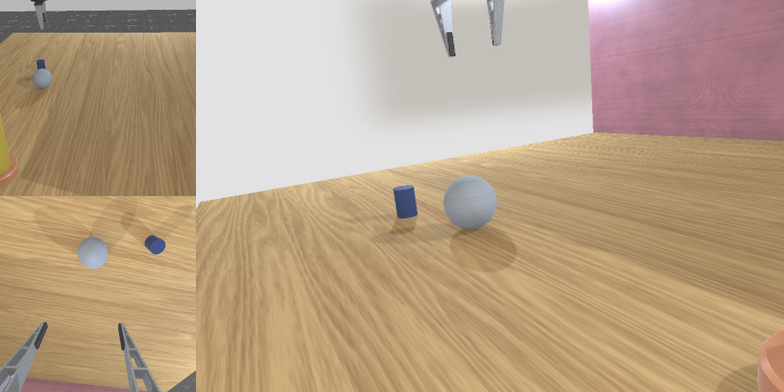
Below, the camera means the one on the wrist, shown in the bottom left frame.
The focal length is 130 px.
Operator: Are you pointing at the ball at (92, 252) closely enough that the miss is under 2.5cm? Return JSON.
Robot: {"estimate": false}
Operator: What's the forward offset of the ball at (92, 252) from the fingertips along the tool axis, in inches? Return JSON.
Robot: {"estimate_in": 5.8}
